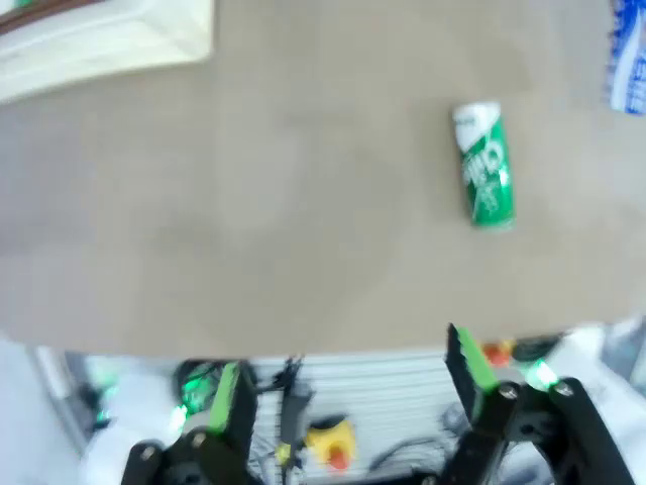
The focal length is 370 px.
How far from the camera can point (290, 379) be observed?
1.945ft

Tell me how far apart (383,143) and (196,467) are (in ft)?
1.142

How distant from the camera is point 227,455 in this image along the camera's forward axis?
8.3 cm

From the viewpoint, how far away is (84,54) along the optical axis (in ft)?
0.993

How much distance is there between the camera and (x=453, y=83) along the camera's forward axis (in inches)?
13.98

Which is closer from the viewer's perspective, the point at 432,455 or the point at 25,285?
the point at 25,285

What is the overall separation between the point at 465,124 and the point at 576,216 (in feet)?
0.766

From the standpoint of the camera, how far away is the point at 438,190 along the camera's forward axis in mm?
390

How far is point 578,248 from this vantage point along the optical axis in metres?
0.430

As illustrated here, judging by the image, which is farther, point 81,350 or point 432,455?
point 432,455

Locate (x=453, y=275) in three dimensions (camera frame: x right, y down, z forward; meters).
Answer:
(0.156, 0.033, 0.423)

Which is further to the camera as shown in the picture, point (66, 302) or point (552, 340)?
point (552, 340)

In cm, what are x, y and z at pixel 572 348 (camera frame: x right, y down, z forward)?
(50.4, 20.2, 60.3)

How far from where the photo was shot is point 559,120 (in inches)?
14.77

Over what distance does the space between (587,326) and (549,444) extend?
54.4 cm

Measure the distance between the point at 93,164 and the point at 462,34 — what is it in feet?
1.435

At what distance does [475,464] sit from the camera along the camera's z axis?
6.5 centimetres
